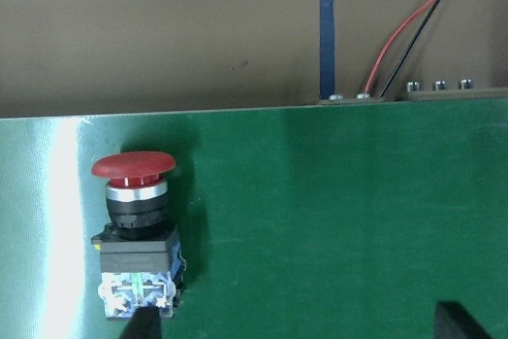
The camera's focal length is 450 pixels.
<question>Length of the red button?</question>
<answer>0.038 meters</answer>
